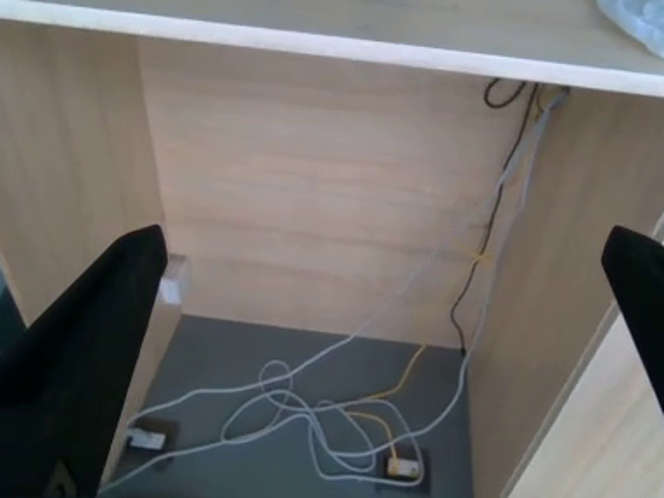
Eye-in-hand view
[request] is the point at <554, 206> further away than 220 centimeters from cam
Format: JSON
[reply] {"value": false}
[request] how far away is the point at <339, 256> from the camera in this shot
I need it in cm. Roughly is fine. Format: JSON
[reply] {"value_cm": 121}
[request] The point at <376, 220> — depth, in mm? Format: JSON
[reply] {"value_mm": 1141}
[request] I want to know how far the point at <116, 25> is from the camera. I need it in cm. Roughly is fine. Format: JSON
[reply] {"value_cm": 48}
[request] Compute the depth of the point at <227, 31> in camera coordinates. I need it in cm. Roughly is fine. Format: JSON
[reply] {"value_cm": 47}
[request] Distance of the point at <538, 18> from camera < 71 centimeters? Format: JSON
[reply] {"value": true}
